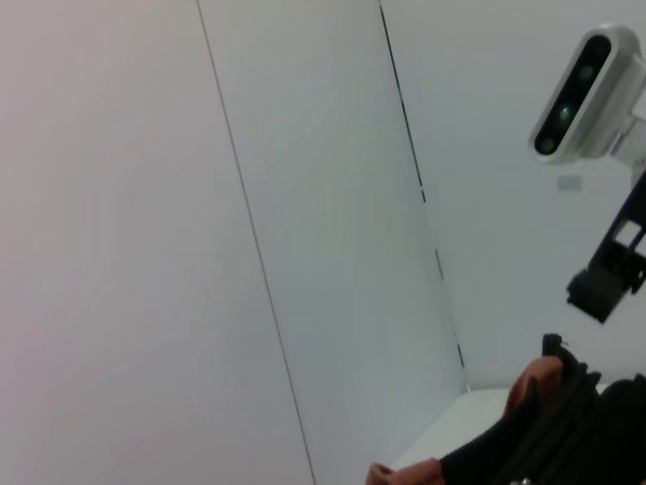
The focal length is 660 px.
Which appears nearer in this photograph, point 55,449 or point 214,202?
point 55,449

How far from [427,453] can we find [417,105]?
1.592ft

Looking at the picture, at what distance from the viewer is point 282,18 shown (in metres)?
0.745

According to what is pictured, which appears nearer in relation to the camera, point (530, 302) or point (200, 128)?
point (200, 128)

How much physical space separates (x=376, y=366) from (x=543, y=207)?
0.325 m

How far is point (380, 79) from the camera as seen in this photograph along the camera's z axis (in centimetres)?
93.5

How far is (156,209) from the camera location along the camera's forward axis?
0.544 meters

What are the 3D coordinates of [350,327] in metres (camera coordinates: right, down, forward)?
(0.033, 0.101, 0.779)

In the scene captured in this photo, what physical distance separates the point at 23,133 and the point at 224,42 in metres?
0.257

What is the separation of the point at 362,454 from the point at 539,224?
1.324 feet

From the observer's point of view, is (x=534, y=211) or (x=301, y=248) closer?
(x=301, y=248)

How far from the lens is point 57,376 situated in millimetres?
451

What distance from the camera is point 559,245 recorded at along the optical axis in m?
0.913

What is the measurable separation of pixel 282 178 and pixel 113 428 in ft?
1.051

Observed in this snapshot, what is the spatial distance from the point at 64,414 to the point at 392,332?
0.490 metres

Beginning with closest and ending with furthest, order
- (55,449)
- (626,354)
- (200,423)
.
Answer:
(55,449), (200,423), (626,354)

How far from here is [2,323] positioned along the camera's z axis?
0.424 metres

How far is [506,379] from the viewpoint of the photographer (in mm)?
985

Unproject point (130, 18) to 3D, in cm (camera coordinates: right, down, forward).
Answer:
(-16.0, -18.5, 54.8)

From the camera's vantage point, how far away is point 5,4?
45.4 cm

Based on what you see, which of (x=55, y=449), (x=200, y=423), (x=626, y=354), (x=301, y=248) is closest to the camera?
(x=55, y=449)

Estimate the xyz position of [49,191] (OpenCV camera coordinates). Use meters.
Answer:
(-0.192, -0.036, 0.463)

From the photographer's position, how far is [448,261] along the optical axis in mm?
1000
